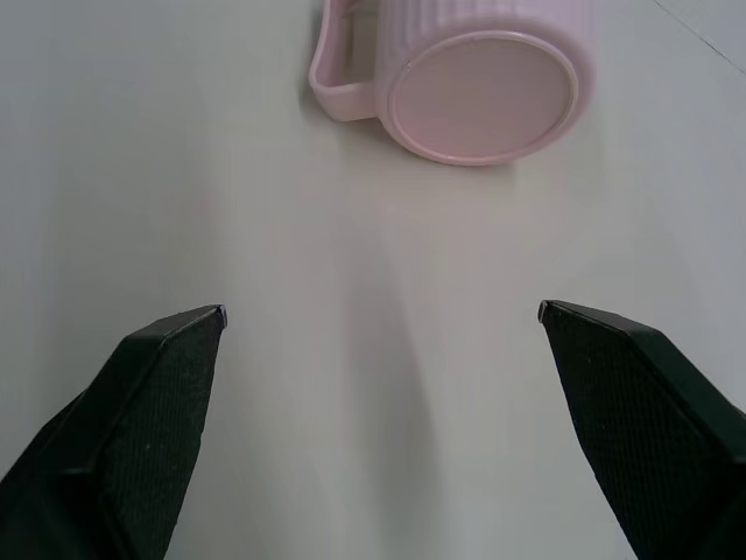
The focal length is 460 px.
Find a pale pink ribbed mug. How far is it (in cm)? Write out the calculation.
Pixel: (480, 82)
Endpoints: (310, 82), (593, 82)
Size in pixels = 593 - 310 = 283 px
Physical size ~ 9.2 cm
Distance from the camera = focal length * physical size / size in pixels = 460 * 9.2 / 283 = 15.0 cm
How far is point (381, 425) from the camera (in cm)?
14.1
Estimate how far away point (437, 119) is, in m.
0.153
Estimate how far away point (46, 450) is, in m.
0.056
